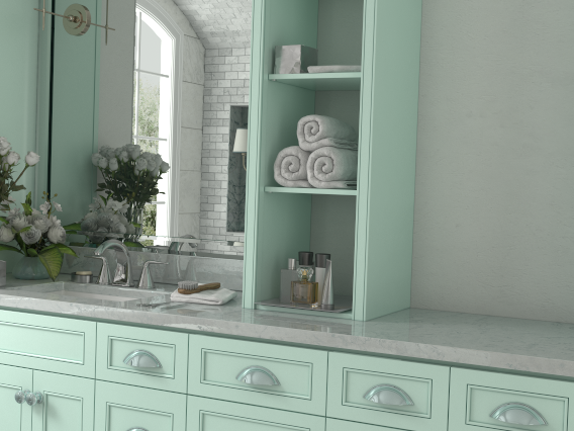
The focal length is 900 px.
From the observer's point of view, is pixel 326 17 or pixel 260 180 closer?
pixel 260 180

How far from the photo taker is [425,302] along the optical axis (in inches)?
136

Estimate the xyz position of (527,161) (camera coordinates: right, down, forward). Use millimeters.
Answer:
(883, -199, 3256)

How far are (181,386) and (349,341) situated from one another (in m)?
0.67

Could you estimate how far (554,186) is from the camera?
3.21 metres

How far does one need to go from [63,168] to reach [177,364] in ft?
5.08

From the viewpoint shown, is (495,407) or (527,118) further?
(527,118)

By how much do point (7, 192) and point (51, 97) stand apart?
65 cm

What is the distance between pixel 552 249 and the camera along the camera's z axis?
3.22m

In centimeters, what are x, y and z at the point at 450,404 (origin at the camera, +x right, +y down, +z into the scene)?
(49, 56, 266)

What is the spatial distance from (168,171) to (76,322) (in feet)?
3.05

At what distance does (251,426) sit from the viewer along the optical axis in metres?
3.00

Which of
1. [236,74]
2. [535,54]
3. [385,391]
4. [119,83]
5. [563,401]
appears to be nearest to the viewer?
[563,401]

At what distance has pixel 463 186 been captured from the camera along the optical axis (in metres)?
3.37

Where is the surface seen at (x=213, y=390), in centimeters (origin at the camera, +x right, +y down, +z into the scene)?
(-25, 59, 306)

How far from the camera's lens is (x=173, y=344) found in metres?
3.15

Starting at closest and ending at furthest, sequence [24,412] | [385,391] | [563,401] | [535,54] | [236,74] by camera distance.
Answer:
[563,401] < [385,391] < [535,54] < [24,412] < [236,74]

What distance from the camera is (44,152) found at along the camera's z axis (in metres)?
4.34

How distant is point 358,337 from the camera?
2793 millimetres

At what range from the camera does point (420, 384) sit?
2.71 metres

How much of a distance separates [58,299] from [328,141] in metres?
1.18

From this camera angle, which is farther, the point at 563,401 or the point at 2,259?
the point at 2,259

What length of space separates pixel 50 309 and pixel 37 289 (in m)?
0.51
